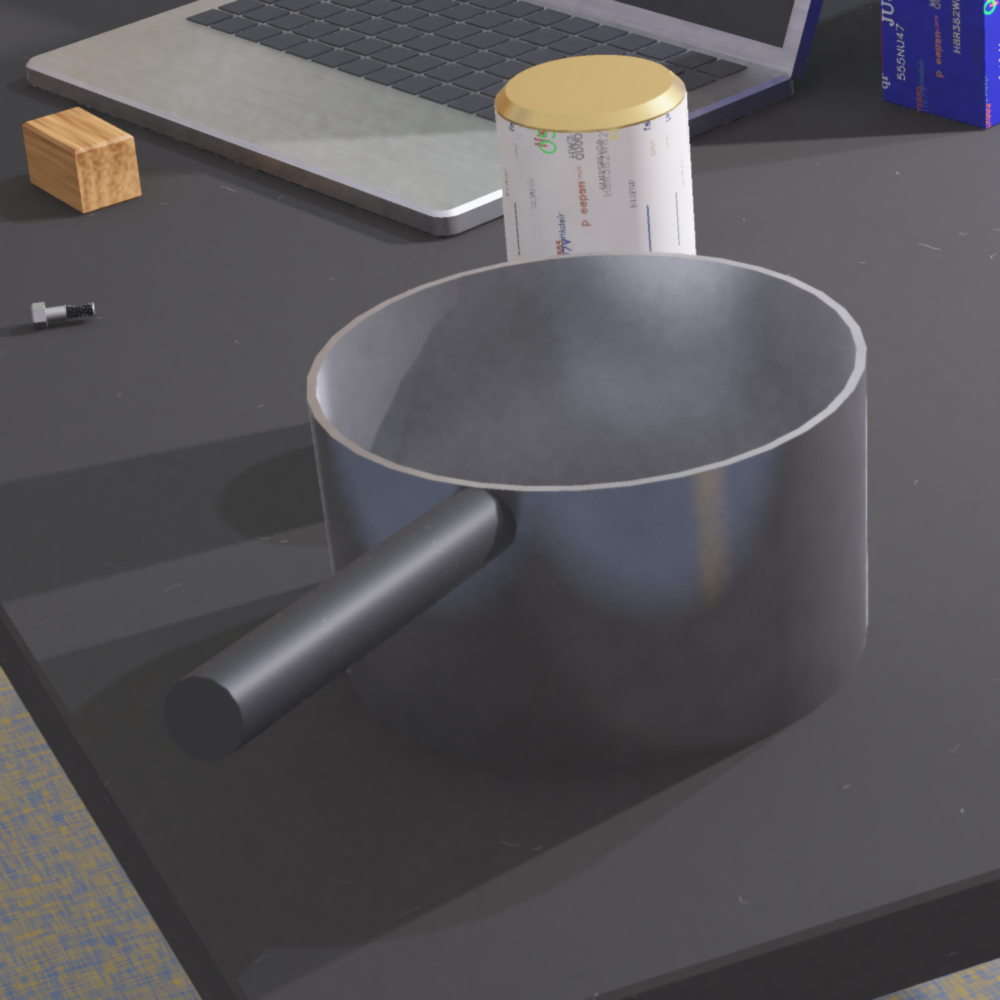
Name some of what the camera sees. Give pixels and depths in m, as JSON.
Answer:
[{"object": "bolt", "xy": [57, 314], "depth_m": 1.315}, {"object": "laptop", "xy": [408, 83], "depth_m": 1.494}]

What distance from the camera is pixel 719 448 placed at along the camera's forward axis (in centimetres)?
111.5

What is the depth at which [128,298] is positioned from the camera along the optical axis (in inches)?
52.69

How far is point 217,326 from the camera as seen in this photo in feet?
4.289

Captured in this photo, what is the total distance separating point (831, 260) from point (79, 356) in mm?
293

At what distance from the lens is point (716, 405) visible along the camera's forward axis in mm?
1109

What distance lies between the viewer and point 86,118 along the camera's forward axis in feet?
4.727

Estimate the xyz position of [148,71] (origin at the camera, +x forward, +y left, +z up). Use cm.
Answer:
(153.9, 16.0, 19.5)

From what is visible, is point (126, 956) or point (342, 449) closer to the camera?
point (342, 449)

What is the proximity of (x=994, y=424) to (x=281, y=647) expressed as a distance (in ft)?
1.362

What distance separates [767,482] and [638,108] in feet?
0.709

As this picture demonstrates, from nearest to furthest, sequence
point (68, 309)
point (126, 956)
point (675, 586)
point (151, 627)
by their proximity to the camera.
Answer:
point (675, 586) < point (151, 627) < point (68, 309) < point (126, 956)

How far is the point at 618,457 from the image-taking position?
44.44 inches

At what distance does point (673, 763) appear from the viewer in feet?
3.270

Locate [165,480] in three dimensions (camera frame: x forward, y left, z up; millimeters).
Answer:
(1191, 118, 7)

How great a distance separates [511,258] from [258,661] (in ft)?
1.249

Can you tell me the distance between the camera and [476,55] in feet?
4.986

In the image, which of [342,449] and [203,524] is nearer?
[342,449]
